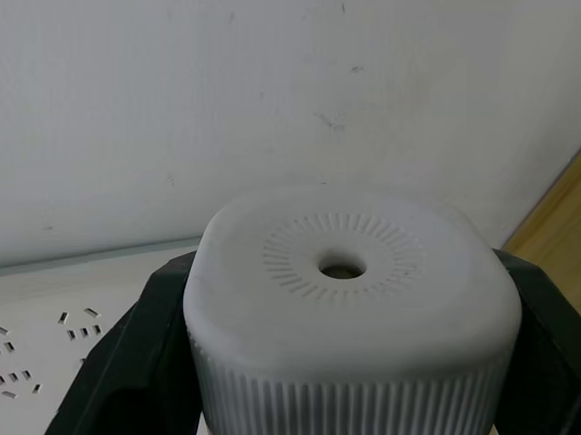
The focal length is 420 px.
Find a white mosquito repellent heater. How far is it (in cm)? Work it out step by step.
Pixel: (353, 314)
Edge pixels: (188, 328), (517, 328)
Size in pixels = 517 - 188 = 329 px
True size ≈ 5.0 cm
Distance from the camera = focal length · true size / size in pixels = 420 · 5.0 / 329 = 6.4 cm
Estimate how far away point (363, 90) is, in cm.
22.1
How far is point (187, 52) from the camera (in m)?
0.186
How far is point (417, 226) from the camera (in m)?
0.082
